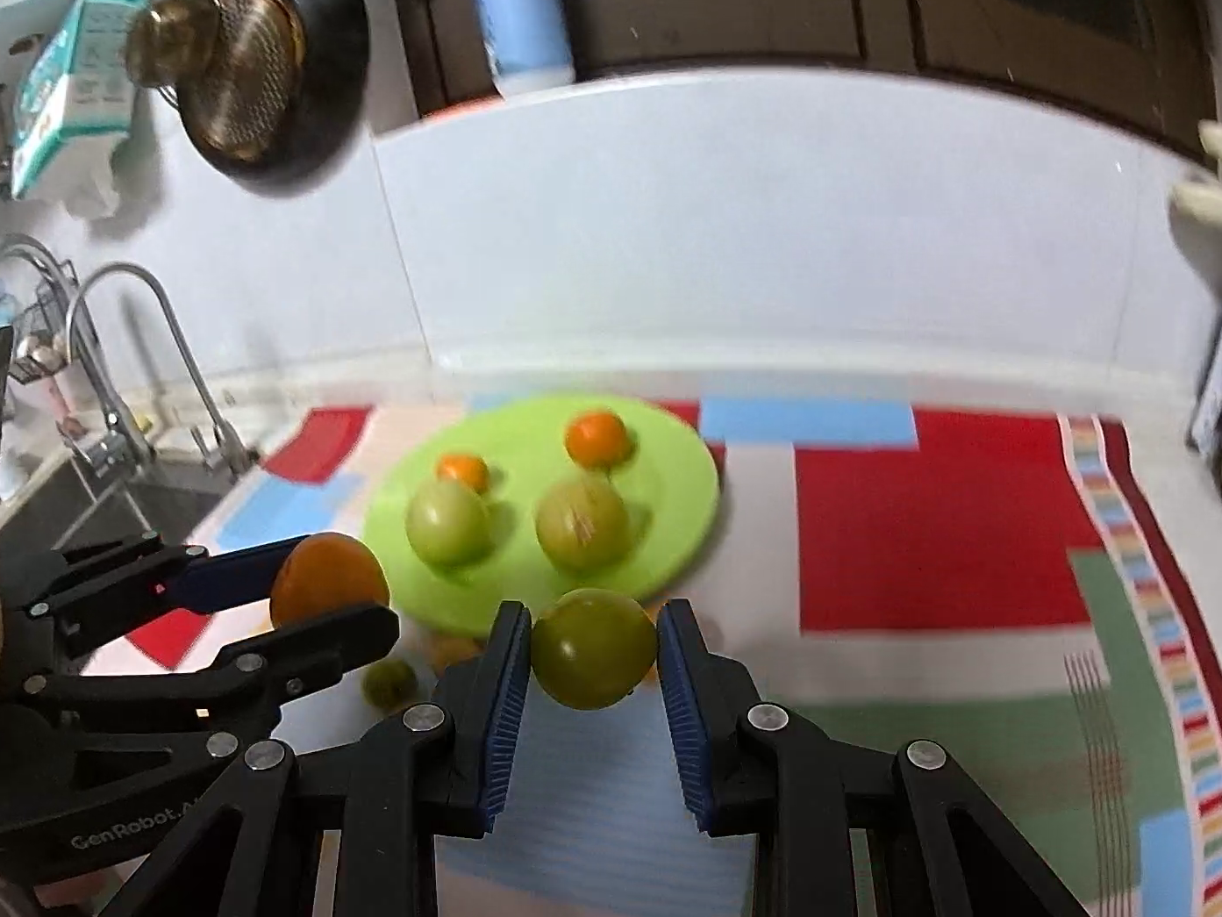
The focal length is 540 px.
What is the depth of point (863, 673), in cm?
21.4
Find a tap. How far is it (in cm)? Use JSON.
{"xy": [232, 449], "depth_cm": 46.5}
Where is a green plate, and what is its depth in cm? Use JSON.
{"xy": [665, 485], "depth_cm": 32.4}
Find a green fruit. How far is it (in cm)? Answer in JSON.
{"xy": [592, 648], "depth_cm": 11.6}
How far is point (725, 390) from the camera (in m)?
0.39
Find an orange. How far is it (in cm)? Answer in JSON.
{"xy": [329, 572], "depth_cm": 14.1}
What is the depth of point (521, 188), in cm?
34.7
